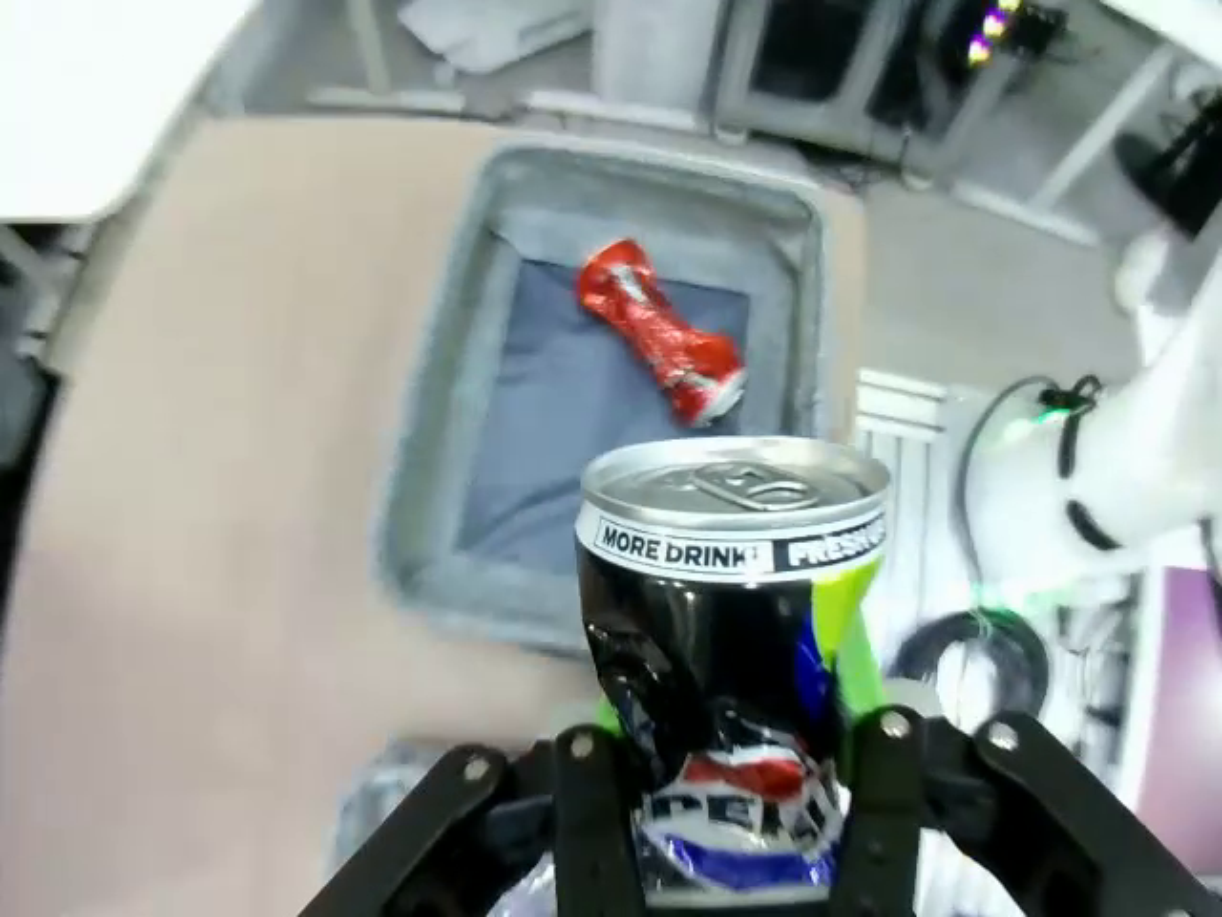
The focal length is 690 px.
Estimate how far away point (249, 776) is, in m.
0.36
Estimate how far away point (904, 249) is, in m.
1.48
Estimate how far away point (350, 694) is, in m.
0.39
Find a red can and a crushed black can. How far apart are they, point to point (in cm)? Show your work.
Red can: at (661, 335), depth ≈ 41.3 cm
Crushed black can: at (737, 631), depth ≈ 9.7 cm
Offset across the image ≈ 10.5 cm
Depth offset = 41.3 - 9.7 = 31.6 cm
Distance = √(offset across the image² + depth offset²) = √(10.5² + 31.6²) = 33.3 cm
